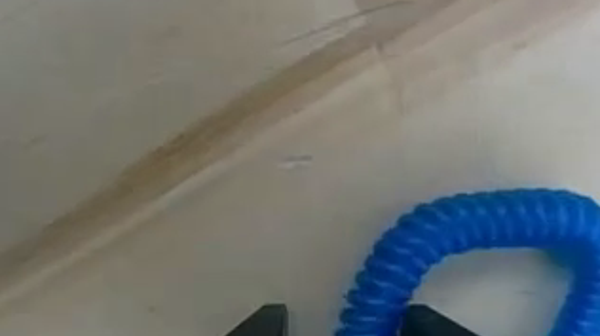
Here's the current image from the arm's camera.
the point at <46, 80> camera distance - 90 mm
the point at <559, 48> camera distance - 101 mm
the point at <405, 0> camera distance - 96 mm
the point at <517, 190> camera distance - 105 mm
